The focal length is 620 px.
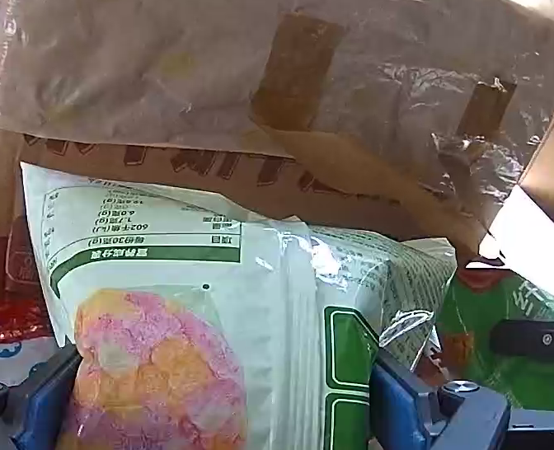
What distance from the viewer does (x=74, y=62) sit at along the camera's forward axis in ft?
0.740

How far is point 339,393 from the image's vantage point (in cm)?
11.2

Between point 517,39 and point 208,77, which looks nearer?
point 208,77

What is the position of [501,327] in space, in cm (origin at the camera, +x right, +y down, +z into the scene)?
(11.3, 5.1, 29.1)

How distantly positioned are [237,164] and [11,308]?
0.130 metres

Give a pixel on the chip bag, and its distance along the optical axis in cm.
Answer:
[505,314], 29.6 cm

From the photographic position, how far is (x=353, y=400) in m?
0.112

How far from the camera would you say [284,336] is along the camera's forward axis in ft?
0.385

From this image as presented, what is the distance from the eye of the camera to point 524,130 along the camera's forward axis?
1.059 ft

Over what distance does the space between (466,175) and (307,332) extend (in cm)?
23.3

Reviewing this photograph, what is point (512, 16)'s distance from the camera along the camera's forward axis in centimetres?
27.2

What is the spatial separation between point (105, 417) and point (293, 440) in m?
0.035

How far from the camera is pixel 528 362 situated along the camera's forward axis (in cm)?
28.8

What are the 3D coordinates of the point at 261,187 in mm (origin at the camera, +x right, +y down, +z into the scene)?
(-7, -18, 290)

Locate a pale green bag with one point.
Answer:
[199, 314]

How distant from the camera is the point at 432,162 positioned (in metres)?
0.311

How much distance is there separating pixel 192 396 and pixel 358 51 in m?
0.191

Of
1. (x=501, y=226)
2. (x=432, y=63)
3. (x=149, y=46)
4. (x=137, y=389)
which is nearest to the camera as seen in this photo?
(x=137, y=389)

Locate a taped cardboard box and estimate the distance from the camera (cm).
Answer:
(232, 25), 23.5 cm
